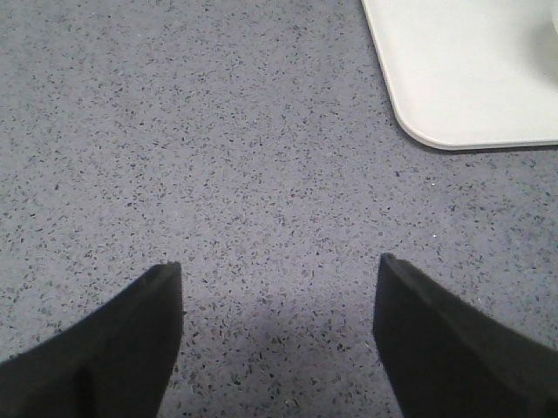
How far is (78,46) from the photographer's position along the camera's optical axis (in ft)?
1.094

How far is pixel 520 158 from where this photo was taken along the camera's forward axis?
0.968 ft

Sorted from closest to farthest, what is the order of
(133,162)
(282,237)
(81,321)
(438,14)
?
(81,321) < (282,237) < (133,162) < (438,14)

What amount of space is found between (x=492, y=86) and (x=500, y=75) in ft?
0.050

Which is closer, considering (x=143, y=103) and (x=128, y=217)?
(x=128, y=217)

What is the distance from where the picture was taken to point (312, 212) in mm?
267

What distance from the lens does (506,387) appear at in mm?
65

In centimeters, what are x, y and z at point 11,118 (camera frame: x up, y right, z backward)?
(4.8, -18.3, -29.4)

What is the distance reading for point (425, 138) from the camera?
0.290 meters

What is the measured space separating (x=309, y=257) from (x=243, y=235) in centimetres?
4.1

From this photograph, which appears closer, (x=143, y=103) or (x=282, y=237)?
(x=282, y=237)

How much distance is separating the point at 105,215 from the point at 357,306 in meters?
0.158

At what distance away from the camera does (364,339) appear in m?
0.229

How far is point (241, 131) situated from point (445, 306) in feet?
0.748

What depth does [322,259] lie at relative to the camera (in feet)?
0.824

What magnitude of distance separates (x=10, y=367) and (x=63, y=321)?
0.585ft

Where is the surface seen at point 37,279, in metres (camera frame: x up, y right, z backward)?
(-0.050, -0.134, -0.238)

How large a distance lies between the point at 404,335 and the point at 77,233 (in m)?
0.212

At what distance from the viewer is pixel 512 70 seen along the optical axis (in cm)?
33.9

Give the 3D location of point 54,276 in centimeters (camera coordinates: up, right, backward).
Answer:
(-4.8, -12.5, -23.9)

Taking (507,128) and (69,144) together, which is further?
(507,128)

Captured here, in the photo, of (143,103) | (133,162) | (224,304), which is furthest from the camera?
(143,103)

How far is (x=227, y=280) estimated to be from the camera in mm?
242
